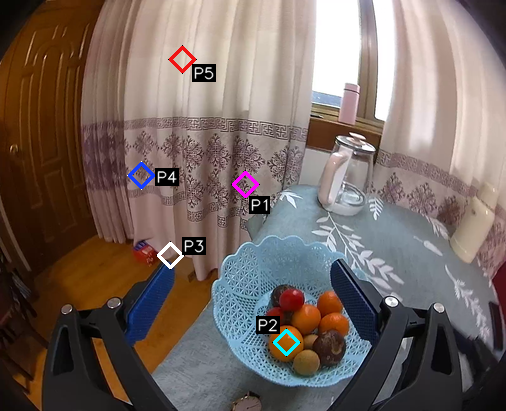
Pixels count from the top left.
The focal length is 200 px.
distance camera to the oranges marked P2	16.3 centimeters
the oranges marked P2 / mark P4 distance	112.5 centimeters
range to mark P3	116.2 centimeters
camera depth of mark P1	76.5 centimeters
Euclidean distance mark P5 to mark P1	65.9 centimeters
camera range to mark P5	65.7 centimeters
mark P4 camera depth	100.2 centimeters
